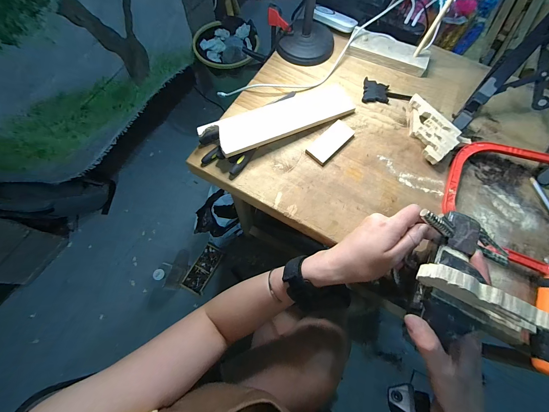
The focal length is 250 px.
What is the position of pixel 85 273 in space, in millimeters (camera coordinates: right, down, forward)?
(-679, 244, 883)

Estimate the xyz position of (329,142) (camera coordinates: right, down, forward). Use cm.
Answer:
(8.6, -9.9, 38.3)

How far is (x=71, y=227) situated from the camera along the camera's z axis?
0.905 meters

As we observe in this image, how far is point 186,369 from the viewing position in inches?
10.81

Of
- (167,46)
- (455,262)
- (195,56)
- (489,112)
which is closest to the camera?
(455,262)

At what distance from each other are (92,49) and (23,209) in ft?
1.674

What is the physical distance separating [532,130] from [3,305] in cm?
147.1

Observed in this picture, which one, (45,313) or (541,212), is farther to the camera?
(45,313)

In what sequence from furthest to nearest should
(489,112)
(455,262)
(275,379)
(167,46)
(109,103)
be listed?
(167,46) → (109,103) → (489,112) → (275,379) → (455,262)

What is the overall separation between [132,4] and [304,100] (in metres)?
0.653

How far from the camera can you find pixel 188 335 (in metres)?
0.305

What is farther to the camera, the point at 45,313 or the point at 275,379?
the point at 45,313

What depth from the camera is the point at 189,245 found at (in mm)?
905

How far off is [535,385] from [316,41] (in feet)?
4.256

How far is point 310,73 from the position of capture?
43.9 centimetres

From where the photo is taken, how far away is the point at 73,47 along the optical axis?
0.614 meters

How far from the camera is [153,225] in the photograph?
37.04 inches

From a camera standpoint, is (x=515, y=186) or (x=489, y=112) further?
(x=489, y=112)

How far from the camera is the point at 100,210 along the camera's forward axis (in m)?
0.958

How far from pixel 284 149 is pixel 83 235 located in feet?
3.046

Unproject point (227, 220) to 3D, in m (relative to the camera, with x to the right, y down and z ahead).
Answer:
(-0.140, 0.043, 0.737)

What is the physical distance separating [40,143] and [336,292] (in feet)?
3.019

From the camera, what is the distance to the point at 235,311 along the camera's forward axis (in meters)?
0.338
